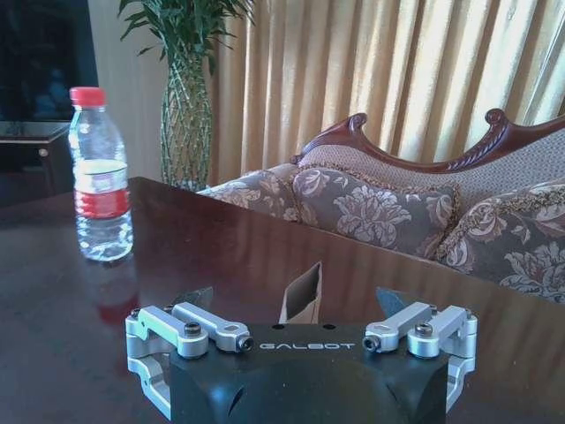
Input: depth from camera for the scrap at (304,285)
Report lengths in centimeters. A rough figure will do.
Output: It's 33 centimeters away.
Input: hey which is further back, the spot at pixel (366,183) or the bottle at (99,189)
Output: The spot at pixel (366,183).
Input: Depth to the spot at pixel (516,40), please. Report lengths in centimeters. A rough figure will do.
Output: Estimated at 166 centimeters.
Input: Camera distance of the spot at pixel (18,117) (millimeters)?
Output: It's 2010 millimeters away.
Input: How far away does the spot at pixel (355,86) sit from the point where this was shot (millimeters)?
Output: 2174 millimeters.
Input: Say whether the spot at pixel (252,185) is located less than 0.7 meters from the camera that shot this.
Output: no
